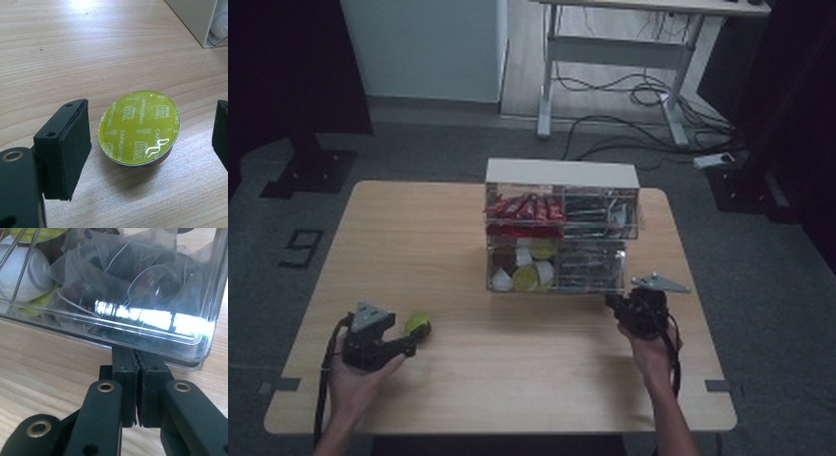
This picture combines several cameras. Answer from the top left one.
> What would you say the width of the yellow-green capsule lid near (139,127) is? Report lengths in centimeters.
The width across the yellow-green capsule lid near (139,127) works out to 4.6 cm.
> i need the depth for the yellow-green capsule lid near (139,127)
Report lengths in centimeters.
The yellow-green capsule lid near (139,127) appears at a camera distance of 12.4 cm.
